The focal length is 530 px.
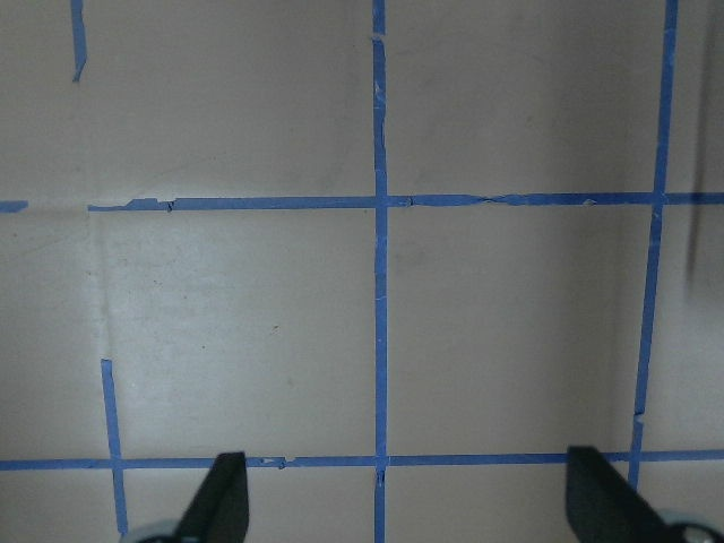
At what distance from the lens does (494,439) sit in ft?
1.601

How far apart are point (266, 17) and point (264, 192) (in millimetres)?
140

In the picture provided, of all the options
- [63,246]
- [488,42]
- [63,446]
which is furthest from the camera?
[63,446]

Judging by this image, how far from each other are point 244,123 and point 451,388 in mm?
294

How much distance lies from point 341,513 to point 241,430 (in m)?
0.124

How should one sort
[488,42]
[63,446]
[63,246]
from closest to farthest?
[488,42], [63,246], [63,446]

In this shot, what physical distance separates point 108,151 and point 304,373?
25.4 centimetres

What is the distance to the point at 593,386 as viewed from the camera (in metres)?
0.479

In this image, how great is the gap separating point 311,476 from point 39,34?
44.6cm

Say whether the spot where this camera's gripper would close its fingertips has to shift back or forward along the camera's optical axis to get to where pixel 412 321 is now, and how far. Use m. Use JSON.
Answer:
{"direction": "forward", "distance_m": 0.307}

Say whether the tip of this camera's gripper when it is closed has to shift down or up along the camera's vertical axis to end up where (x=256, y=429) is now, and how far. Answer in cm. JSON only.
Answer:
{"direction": "down", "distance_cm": 8.8}

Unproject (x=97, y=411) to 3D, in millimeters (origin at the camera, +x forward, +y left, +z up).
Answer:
(481, 244, -128)

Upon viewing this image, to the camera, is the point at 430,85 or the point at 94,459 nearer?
the point at 430,85

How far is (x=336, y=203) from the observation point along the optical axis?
0.449 meters

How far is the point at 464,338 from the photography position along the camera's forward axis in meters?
0.471

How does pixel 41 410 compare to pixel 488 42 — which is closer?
pixel 488 42

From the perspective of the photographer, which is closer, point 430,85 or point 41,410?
point 430,85

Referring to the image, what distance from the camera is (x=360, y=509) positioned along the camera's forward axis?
500mm

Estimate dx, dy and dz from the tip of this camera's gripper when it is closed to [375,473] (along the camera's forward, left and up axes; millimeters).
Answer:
(333, 2, -132)

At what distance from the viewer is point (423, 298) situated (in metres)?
0.464

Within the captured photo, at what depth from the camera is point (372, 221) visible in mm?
452

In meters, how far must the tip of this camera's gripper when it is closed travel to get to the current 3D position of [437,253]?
0.310

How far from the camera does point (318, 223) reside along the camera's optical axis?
45.2 cm

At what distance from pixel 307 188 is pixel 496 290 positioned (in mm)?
187

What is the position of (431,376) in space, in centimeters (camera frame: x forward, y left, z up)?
(47.7, -6.1, -9.5)

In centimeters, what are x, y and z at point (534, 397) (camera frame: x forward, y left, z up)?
(48.1, -15.5, -11.5)

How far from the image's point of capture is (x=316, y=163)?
44.3 cm
